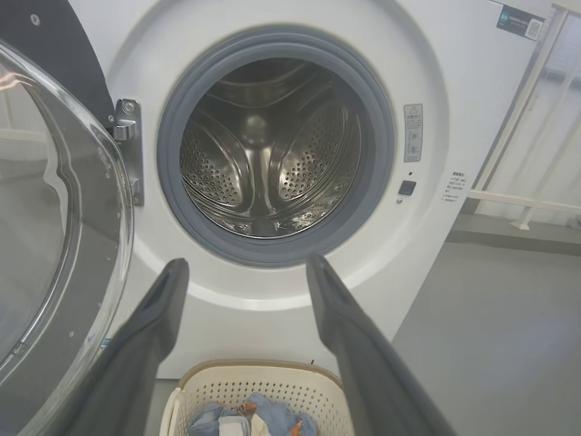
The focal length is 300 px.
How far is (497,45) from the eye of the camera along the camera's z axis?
36.6 cm

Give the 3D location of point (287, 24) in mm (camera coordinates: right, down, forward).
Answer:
(-3, -206, 315)

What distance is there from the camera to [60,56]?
0.628 feet

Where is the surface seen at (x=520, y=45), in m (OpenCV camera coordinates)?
(0.273, -0.206, 0.371)

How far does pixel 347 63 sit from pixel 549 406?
90.1 cm

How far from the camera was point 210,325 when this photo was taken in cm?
50.1

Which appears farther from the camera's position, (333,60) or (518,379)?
(518,379)

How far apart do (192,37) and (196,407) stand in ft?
1.794

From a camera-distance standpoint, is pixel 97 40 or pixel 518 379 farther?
pixel 518 379

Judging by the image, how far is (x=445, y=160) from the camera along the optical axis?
0.431 meters

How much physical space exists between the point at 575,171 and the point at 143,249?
1.805m

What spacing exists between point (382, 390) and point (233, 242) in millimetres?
413

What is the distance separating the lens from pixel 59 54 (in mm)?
190

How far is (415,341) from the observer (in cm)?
83.2

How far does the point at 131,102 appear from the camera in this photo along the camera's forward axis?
318mm

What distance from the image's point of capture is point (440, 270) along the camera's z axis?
1185mm

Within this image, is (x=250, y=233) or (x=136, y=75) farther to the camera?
(x=250, y=233)
